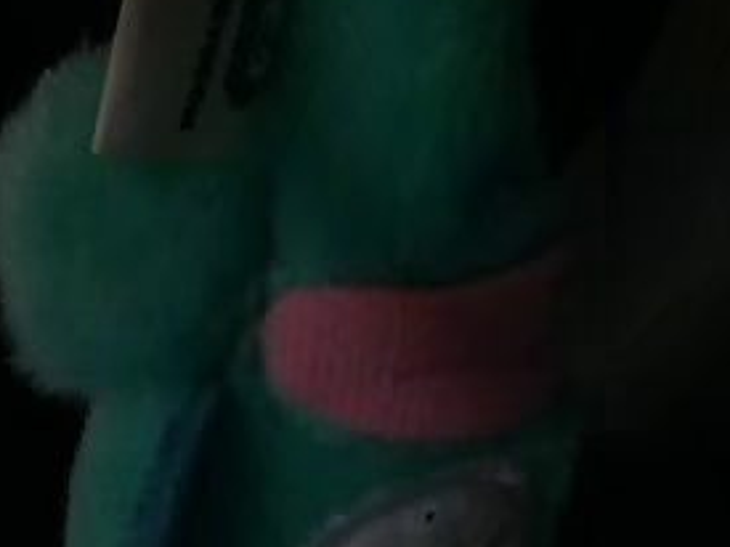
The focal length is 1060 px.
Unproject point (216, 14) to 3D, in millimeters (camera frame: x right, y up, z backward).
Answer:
(-12, 20, -83)

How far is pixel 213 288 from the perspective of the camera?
93 millimetres

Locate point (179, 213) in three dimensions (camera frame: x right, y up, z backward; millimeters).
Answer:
(-16, 5, -89)

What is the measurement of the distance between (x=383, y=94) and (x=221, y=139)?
0.014m

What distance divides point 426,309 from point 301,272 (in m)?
0.012

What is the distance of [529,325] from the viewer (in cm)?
10.2

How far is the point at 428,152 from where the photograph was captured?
0.089 m

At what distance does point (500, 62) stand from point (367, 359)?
2.7 centimetres

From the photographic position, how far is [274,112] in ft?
0.295

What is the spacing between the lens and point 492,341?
0.326 feet

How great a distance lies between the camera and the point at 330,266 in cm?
9.3

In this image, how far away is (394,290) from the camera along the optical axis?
9.3cm

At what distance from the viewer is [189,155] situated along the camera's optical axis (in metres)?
0.088
